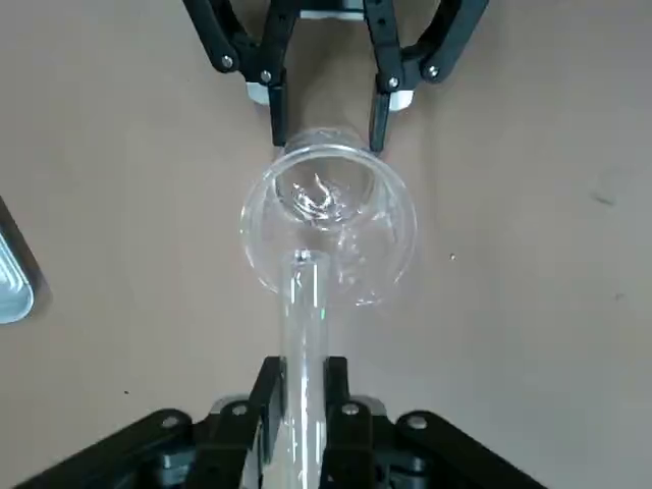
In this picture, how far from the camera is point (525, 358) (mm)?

328 mm.

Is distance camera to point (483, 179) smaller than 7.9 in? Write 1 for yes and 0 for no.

0

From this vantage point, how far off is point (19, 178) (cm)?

25.4 cm.

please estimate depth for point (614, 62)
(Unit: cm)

23.7 cm.

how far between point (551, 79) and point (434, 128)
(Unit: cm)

7.6 cm.

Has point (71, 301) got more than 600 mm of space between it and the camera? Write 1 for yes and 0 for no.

0

